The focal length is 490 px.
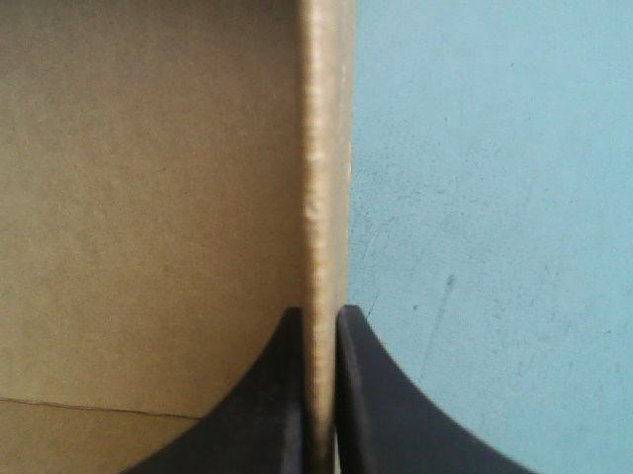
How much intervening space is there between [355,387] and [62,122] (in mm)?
132

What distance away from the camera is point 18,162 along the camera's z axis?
0.166 meters

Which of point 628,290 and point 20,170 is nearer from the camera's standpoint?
point 20,170

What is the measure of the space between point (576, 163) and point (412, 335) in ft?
0.698

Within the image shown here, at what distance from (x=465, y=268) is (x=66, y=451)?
0.318 meters

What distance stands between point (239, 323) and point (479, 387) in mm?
277

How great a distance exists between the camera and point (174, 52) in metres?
0.151

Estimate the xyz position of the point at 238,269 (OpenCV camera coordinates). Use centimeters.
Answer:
(-2.6, 1.9, 16.5)

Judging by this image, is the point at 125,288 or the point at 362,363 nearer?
the point at 362,363

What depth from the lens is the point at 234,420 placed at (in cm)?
7.3

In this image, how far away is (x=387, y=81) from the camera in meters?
0.446

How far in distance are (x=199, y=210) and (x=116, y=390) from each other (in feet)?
0.257

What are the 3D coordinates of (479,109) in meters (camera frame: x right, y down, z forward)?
(0.148, -0.095, 0.444)

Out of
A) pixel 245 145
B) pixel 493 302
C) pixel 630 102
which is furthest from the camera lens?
pixel 630 102

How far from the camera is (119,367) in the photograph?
18.1cm

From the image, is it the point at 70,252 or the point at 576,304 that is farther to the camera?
the point at 576,304

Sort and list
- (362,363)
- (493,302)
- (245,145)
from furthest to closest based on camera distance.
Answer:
(493,302) → (245,145) → (362,363)

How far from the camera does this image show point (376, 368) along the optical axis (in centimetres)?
8.9

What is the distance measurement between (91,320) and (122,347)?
15 millimetres

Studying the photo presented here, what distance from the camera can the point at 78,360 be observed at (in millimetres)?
182

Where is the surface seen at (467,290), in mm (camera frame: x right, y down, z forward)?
(124, 63, 400)

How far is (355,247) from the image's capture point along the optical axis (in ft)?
1.326

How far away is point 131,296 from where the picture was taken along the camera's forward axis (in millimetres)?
173
